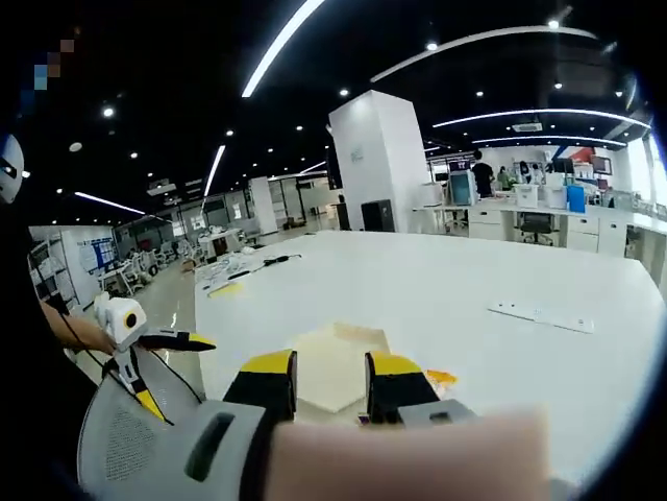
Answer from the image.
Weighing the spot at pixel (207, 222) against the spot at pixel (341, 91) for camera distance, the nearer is the spot at pixel (341, 91).
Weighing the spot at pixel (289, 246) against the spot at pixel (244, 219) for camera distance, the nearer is the spot at pixel (289, 246).
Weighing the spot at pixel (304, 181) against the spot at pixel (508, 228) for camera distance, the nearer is the spot at pixel (508, 228).
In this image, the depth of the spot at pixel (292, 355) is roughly 10 cm.
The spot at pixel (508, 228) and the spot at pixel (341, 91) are 283 cm apart.
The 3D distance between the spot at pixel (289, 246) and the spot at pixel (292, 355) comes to 145 cm.
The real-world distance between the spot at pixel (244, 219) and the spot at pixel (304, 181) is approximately 206 cm.
